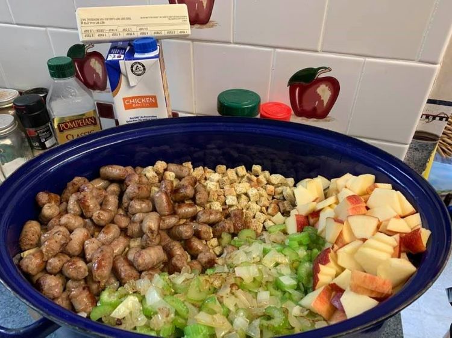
range to the diced apple piece located at x=370, y=285: 560 millimeters
lens-to-jar lid located at x=238, y=103 distance: 703 millimeters
nearer to lens (pixel x=37, y=57 / the chicken broth carton): the chicken broth carton
estimated depth of the black pepper grinder: 707 millimeters
distance from camera to the white plastic bottle: 724 millimeters
the white plastic bottle located at x=70, y=102 → pixel x=37, y=57 length: 107 millimeters
spatial distance the chicken broth carton located at x=138, y=80 to the jar lid located at x=238, y=103: 124 millimeters
